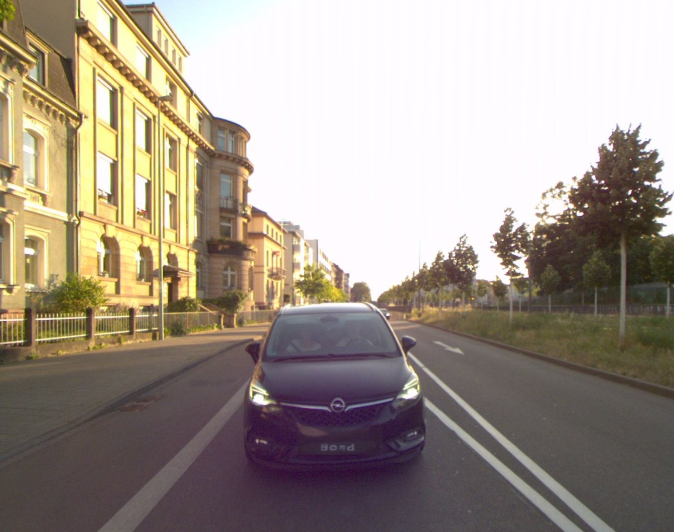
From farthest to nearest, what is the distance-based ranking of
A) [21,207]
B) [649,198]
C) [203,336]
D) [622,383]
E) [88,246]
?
[203,336]
[88,246]
[21,207]
[649,198]
[622,383]

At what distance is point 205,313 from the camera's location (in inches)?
1084

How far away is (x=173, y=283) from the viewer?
3016 cm

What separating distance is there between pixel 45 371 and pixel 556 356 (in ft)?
42.2

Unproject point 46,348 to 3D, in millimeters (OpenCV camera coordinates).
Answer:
(-8189, 2369, 12906)

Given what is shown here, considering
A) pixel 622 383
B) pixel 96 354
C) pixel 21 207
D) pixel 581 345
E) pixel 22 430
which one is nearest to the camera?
pixel 22 430

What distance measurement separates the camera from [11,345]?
12.2 m

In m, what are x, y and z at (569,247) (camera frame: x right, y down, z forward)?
(38.48, -2.82, 75.25)

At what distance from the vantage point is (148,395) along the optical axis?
8932mm

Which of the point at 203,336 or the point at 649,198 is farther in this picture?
the point at 203,336

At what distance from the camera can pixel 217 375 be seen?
11.3 meters

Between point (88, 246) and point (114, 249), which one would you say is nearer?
point (88, 246)

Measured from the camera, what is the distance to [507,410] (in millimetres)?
6822

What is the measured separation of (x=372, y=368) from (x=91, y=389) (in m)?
6.69

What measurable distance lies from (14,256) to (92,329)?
341 cm

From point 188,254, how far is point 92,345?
1812cm

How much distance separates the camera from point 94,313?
15473 mm

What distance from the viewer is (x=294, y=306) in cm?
6342

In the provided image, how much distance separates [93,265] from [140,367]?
1128 cm

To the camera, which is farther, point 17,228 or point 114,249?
point 114,249

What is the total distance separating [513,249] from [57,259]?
19.9 meters

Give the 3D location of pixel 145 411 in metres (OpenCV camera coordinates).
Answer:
(-3.28, 2.52, 7.69)

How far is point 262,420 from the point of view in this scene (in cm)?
385
